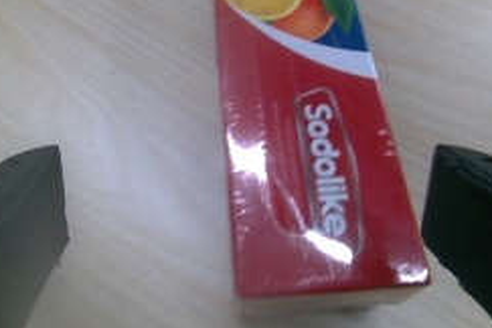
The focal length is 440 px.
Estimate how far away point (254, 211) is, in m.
0.125
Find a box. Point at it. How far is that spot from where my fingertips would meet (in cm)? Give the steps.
Where the fingertips would meet: at (238, 165), depth ≈ 11.2 cm
Box: at (324, 233), depth ≈ 12.1 cm
Forward = object depth - fingertip depth = 12.1 - 11.2 = 0.9 cm
Right of the fingertips ≈ 2.4 cm
Down from the fingertips ≈ 1.9 cm
Total distance = √(forward² + right² + down²) = √(0.9² + 2.4² + 1.9²) = 3.2 cm
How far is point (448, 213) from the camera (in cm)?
8.8
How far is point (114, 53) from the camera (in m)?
0.218
